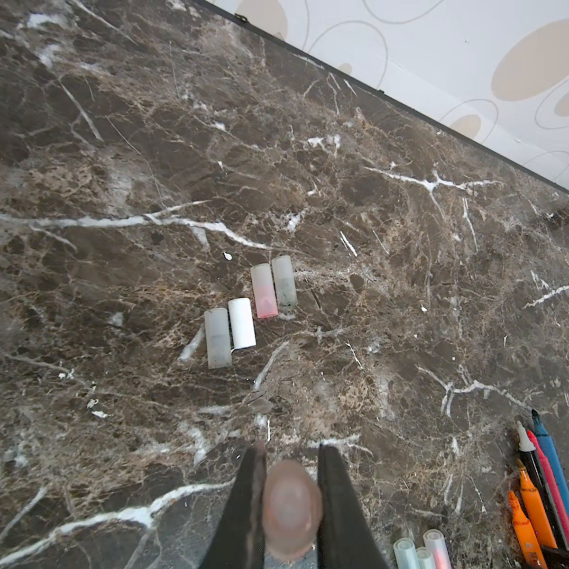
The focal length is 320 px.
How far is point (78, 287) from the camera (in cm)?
18.7
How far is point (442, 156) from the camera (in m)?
0.415
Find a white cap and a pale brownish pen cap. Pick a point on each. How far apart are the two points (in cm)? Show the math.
White cap: pixel (238, 307), depth ~ 21.7 cm
Pale brownish pen cap: pixel (292, 500), depth ~ 7.1 cm
Difference in the image plane ~ 4.7 cm
Depth difference = 21.7 - 7.1 = 14.6 cm
Straight-line distance = sqrt(difference in the image plane**2 + depth difference**2) = sqrt(4.7**2 + 14.6**2) = 15.3 cm
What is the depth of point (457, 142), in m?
0.444
